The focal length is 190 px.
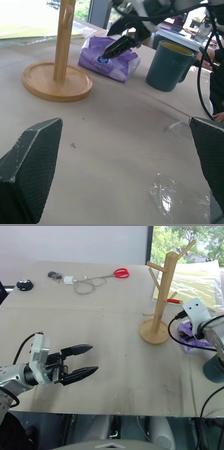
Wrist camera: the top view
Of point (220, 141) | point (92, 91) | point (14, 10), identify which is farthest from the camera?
point (14, 10)

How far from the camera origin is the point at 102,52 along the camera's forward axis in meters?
0.385

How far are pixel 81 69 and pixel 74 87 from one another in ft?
0.333

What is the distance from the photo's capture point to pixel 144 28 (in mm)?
319

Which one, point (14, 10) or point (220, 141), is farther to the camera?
point (14, 10)

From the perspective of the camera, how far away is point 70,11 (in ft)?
0.828

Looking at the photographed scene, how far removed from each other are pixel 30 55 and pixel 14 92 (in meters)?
0.146

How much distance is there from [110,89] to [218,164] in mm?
301

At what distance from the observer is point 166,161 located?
247 millimetres

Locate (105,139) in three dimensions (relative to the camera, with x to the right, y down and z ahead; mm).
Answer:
(-9, 37, 249)

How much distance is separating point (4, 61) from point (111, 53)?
20.4cm

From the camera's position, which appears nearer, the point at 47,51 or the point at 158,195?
the point at 158,195

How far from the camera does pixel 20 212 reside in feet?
0.196

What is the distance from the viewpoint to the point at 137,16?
29.3 centimetres

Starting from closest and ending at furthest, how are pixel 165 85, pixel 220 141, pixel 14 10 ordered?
pixel 220 141, pixel 165 85, pixel 14 10

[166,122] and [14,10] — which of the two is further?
[14,10]

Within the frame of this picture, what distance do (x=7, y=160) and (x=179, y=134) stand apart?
28.9cm

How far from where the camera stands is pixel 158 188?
20.8 centimetres

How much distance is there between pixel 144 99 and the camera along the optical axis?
0.371 metres

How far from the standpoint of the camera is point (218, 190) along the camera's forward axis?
0.075m

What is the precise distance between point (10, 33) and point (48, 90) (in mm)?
232

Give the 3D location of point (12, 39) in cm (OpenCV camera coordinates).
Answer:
(-21.7, -15.9, 39.9)

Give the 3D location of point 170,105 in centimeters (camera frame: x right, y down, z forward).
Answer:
(12.0, -1.4, 38.1)
